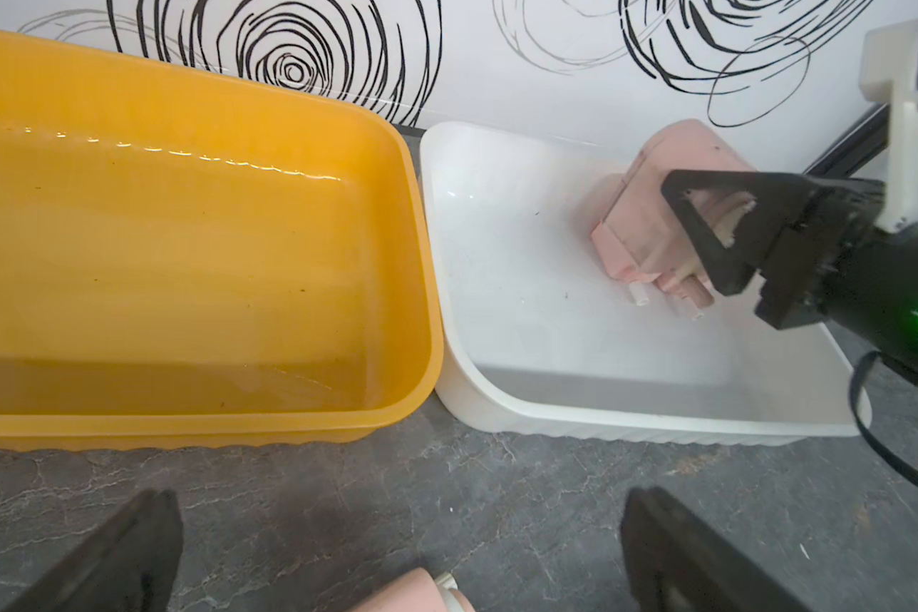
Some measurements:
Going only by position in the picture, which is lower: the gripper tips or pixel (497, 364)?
the gripper tips
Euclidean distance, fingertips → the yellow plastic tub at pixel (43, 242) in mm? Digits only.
319
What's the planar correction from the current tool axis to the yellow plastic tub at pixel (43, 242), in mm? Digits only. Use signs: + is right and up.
[-230, -56]
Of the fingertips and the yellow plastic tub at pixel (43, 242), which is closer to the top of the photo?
the yellow plastic tub at pixel (43, 242)
